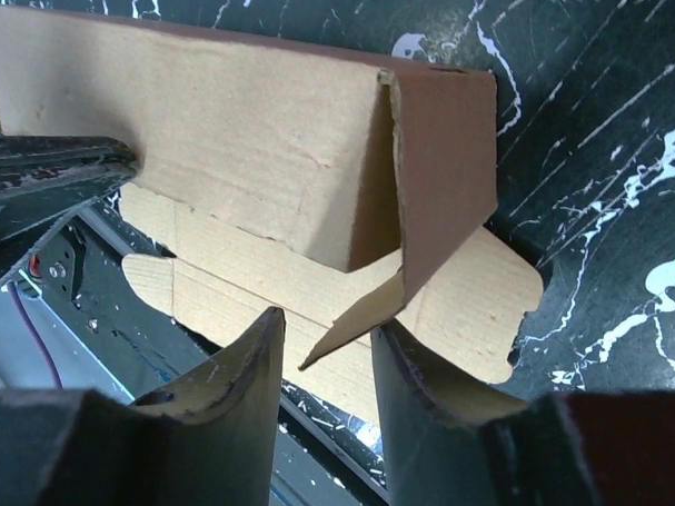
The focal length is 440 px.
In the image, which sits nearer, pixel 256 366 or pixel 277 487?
pixel 256 366

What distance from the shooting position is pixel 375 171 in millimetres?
101

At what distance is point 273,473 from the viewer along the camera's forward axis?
31.7 cm

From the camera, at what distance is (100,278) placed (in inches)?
14.08

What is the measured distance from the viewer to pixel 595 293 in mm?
169

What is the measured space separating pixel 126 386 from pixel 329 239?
35.8 cm

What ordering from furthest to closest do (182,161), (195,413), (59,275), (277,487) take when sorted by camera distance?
(59,275)
(277,487)
(182,161)
(195,413)

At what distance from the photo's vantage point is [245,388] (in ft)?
0.264

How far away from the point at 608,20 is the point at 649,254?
0.264ft

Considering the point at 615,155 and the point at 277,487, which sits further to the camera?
the point at 277,487

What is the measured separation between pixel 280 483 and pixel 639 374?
0.250m

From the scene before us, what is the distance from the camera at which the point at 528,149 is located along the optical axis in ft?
0.542

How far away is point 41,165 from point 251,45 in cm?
7.2

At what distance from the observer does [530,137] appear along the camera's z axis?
0.537 feet

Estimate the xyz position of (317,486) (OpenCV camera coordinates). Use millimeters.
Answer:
(-14, 162, 296)

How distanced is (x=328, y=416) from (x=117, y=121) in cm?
21.2

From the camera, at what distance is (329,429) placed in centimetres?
28.2

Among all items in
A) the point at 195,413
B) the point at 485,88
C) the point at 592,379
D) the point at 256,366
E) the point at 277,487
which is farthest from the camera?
the point at 277,487

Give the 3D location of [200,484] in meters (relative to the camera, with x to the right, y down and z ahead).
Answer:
(-0.018, 0.031, 0.058)

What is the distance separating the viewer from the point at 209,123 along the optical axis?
4.68 inches

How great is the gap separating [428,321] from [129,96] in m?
0.155

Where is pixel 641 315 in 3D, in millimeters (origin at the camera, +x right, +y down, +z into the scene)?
(114, 23, 163)

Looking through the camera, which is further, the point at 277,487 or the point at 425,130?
the point at 277,487
